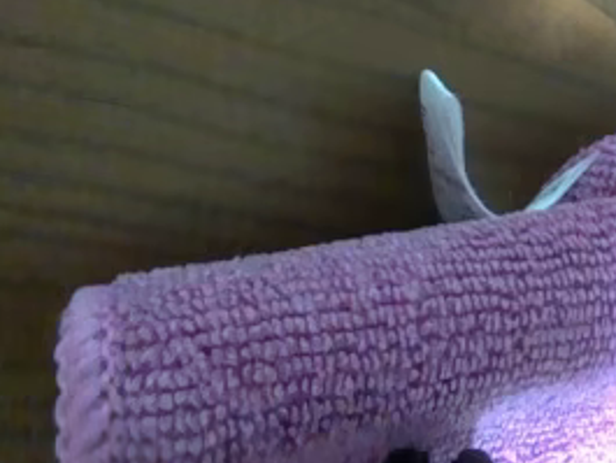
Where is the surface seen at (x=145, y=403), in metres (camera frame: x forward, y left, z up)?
(0.077, 0.015, -0.017)

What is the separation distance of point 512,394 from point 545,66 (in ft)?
0.170

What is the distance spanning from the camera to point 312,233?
0.324ft

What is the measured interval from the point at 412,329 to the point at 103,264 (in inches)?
1.36

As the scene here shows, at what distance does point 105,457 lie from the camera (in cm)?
7.7

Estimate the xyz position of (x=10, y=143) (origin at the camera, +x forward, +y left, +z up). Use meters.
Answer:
(0.080, 0.029, 0.009)

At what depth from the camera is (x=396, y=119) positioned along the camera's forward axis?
4.00 inches

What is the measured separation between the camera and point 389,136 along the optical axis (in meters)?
0.101

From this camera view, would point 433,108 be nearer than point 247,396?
No

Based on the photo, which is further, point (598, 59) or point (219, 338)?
point (598, 59)

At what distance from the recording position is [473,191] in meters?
0.106

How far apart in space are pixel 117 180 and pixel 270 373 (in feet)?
0.087

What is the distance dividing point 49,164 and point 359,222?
0.128 feet

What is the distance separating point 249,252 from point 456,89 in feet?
0.123

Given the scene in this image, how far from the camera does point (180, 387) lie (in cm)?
7.8

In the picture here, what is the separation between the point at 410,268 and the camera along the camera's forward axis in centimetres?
8.7

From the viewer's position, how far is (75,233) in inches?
3.33

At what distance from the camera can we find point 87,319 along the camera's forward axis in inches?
3.12

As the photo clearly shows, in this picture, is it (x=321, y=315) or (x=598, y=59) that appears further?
(x=598, y=59)

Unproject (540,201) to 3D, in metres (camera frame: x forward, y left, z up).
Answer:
(0.115, -0.037, 0.005)

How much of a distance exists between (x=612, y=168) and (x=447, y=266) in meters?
0.045
